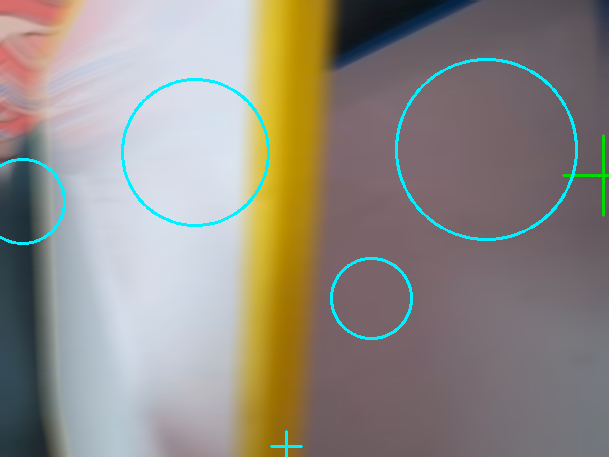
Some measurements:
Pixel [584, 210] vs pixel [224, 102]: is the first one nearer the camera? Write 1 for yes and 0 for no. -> 0
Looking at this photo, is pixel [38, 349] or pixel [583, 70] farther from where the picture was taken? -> Pixel [38, 349].
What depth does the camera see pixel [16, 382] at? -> 31.6 centimetres.
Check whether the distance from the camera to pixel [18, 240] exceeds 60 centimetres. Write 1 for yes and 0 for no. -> 0
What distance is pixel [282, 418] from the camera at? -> 6.3 centimetres.
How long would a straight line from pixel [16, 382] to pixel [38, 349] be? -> 2.6 centimetres.
